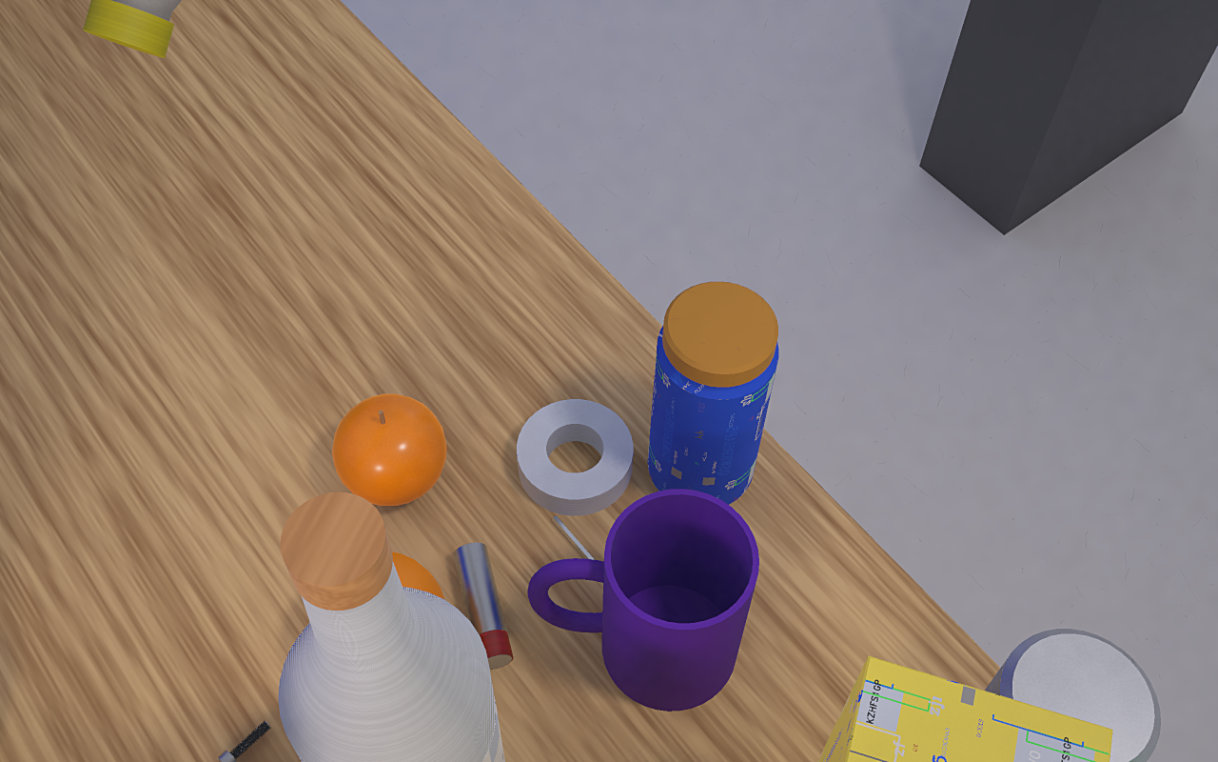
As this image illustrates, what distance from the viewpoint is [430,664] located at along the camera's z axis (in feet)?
1.42

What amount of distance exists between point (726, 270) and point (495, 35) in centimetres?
56.3

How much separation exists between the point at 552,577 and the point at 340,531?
0.789 feet

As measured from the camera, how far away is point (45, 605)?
2.231ft

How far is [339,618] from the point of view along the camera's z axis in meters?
0.38

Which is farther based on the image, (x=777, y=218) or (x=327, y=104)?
(x=777, y=218)

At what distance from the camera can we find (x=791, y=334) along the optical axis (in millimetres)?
1672

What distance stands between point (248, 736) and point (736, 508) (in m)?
0.28

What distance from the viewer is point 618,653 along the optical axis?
62.4 cm

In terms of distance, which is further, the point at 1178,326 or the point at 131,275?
the point at 1178,326

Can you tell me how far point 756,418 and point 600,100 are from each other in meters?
1.33

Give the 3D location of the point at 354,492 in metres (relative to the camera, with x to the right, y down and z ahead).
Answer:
(-0.136, 0.060, 0.691)

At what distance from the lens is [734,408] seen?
626 mm

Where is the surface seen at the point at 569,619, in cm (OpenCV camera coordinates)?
(-2.0, 11.9, 64.6)

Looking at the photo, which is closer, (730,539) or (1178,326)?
(730,539)

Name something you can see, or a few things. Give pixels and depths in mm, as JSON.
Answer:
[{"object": "mug", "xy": [668, 580], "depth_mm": 682}, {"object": "battery", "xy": [483, 602], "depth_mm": 665}]

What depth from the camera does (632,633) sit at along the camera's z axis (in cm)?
59.0

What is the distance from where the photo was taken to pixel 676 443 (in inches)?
26.12
